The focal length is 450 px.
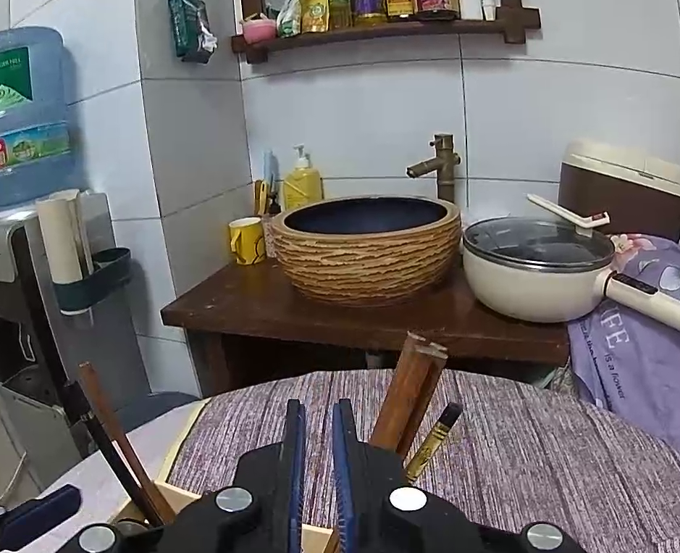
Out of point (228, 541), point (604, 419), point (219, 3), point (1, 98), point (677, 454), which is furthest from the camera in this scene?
point (219, 3)

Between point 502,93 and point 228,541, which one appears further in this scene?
point 502,93

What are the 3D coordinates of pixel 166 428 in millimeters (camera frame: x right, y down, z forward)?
(-217, 191, 509)

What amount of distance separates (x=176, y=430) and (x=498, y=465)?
381 mm

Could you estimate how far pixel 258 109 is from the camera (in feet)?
3.801

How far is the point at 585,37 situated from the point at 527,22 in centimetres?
15.9

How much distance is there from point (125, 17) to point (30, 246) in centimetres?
51.2

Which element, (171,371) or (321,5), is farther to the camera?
(171,371)

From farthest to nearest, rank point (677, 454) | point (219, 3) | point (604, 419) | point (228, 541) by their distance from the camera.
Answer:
point (219, 3)
point (604, 419)
point (677, 454)
point (228, 541)

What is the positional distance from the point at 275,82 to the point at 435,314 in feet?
2.496

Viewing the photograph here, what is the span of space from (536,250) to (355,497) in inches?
27.11

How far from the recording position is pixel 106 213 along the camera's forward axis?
92.5 cm

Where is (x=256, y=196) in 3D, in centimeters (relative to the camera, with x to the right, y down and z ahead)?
(-22.4, -22.0, 118.5)

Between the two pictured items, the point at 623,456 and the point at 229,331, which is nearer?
the point at 623,456

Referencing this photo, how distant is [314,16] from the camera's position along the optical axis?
939 millimetres

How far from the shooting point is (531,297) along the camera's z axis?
66.0cm

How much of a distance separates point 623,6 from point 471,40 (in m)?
0.422

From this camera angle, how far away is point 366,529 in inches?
2.85

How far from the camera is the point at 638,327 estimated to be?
23.25 inches

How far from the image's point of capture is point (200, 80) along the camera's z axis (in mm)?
973

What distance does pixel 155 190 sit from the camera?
0.870 m

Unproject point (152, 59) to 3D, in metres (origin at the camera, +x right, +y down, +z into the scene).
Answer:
(-0.391, -0.468, 0.808)

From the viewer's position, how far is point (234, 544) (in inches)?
2.65
